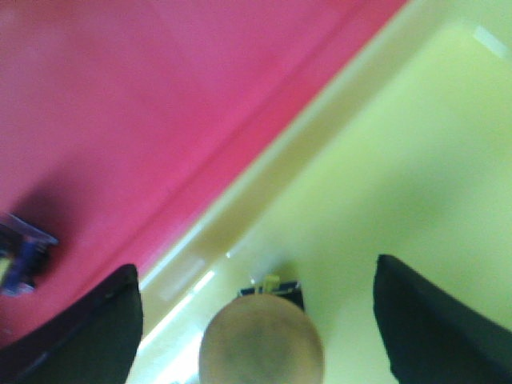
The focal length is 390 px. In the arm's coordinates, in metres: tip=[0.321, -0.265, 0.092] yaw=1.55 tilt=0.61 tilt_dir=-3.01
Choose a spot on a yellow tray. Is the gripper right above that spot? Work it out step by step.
Yellow tray: pixel (394, 164)
Where the gripper would land: (266, 290)
Error right in the image ~ 0.060 m
Error up in the image ~ 0.059 m
Image right, in the arm's axes = (cos(yaw), sin(yaw)) = (cos(1.55), sin(1.55)) = (0.021, 1.000)
Image up, in the arm's axes = (-sin(yaw), cos(yaw)) = (-1.000, 0.021)
Move = error right * image right + error up * image up = 0.060 * (0.021, 1.000) + 0.059 * (-1.000, 0.021) = (-0.058, 0.061) m
New position = tip + move = (0.321, -0.265) + (-0.058, 0.061) = (0.263, -0.204) m
Distance to move = sqrt((-0.058)**2 + 0.061**2) = 0.084 m
Lined up (within 0.02 m)? 0.084 >= 0.02, so no
